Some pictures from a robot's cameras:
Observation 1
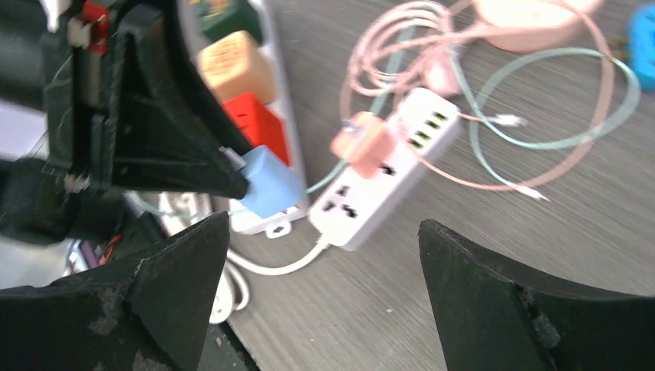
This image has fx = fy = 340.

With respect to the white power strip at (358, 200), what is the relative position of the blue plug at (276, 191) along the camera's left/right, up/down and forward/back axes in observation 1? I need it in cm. Left 6.2 cm / up 0.9 cm / back 6.2 cm.
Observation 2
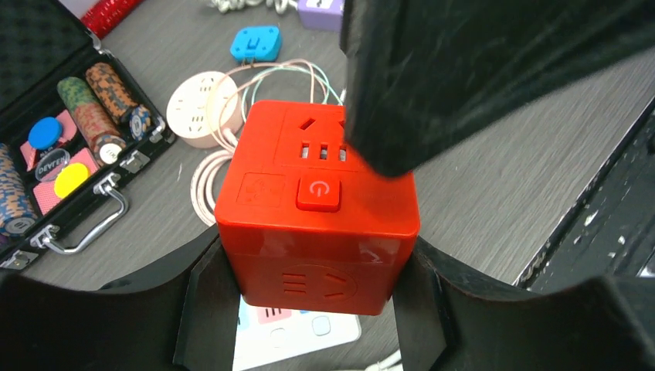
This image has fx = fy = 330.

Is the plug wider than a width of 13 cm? No.
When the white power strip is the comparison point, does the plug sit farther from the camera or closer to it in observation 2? Closer.
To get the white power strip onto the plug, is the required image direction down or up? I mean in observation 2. Up.
